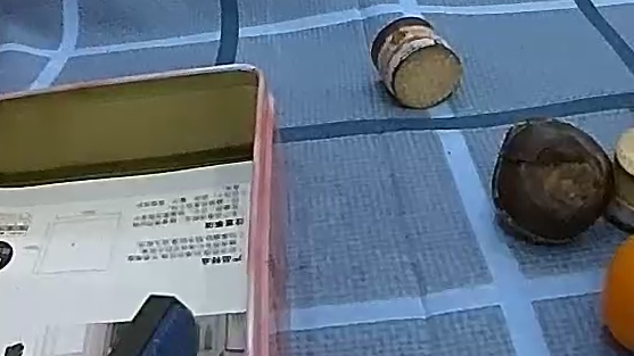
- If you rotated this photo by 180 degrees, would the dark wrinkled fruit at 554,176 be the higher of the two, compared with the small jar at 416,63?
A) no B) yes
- B
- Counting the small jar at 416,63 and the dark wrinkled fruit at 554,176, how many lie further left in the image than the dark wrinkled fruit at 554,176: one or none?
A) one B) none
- A
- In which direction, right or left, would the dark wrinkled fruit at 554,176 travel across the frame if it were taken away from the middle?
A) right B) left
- A
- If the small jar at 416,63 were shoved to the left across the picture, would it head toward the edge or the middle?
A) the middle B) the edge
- A
